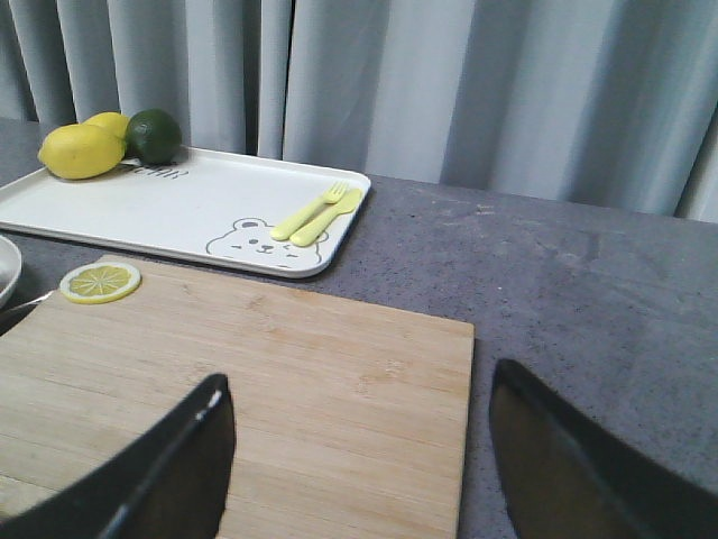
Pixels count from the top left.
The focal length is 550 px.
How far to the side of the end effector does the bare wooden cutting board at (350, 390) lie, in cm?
0.8 cm to the left
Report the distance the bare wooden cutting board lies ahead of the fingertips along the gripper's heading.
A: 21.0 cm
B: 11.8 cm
A: 21.0 cm
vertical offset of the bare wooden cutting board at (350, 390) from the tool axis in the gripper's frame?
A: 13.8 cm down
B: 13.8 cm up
A: 13.8 cm down
